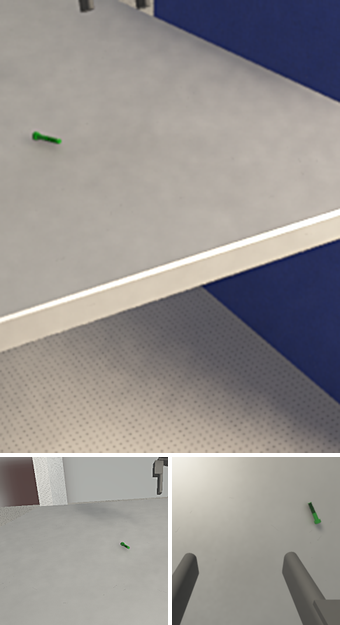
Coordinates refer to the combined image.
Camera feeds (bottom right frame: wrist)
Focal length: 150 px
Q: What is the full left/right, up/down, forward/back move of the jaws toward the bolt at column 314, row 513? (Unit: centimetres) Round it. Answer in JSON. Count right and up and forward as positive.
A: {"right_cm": 11, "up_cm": 0, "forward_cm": 13}
